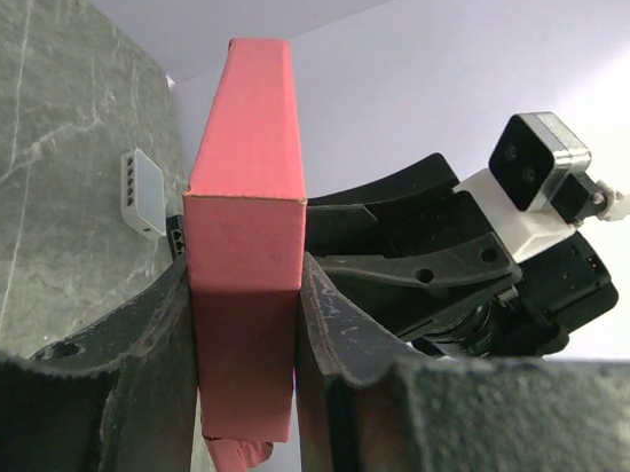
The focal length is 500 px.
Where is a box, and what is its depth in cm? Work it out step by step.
Pixel: (246, 254)
Endpoints: (186, 255), (304, 255)
Size in the image = 304 - 186 = 118 px
True size: about 2.6 cm
Depth = focal length * true size / size in the image = 500 * 2.6 / 118 = 11.0 cm
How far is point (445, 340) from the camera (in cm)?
29.5
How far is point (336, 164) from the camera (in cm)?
84.2
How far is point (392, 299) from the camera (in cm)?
23.9
